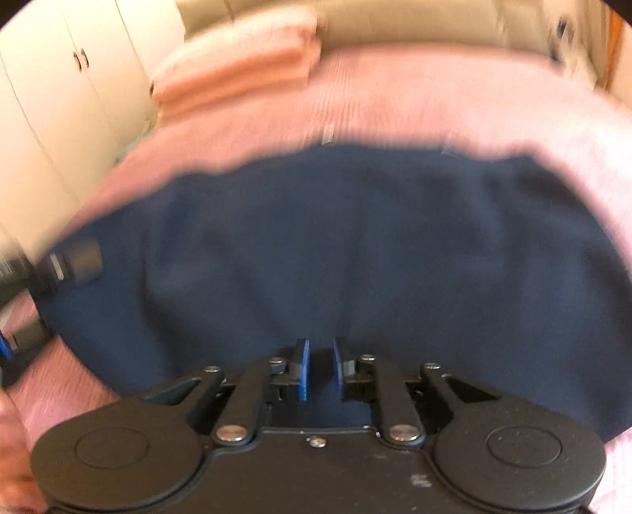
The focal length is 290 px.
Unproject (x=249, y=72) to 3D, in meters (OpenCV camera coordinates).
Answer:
(-0.240, -0.706, 0.819)

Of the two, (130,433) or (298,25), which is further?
(298,25)

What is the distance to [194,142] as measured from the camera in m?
0.666

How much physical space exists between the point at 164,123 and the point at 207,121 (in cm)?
36.8

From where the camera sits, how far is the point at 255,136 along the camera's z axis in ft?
1.873

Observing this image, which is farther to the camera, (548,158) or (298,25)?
(298,25)

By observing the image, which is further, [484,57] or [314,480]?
[484,57]

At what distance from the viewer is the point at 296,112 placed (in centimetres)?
62.2

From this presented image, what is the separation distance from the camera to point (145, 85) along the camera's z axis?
148.5 cm

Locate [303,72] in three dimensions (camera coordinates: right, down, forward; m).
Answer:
(-0.051, -0.687, 0.820)

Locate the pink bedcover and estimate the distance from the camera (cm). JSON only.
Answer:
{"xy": [395, 91], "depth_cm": 60.3}

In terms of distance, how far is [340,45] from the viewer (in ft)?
3.630

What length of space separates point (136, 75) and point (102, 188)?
143.5cm

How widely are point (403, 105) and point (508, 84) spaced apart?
425 mm

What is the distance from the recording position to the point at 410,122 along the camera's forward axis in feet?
1.545

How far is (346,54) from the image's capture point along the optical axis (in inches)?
42.41

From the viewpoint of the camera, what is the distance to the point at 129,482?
1.43 inches

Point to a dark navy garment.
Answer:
(356, 237)
